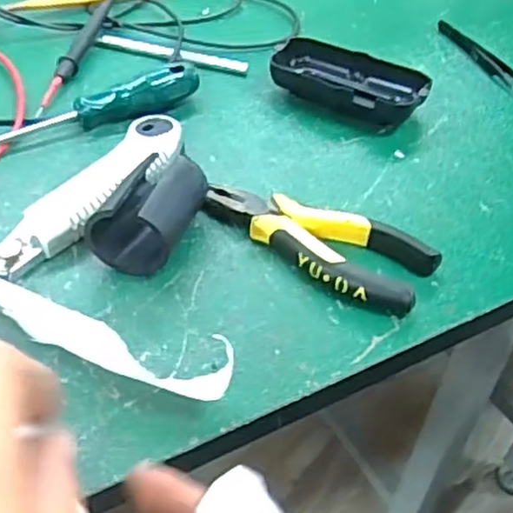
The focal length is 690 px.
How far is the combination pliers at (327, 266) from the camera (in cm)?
37.9
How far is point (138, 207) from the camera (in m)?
0.340
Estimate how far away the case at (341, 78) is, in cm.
48.7
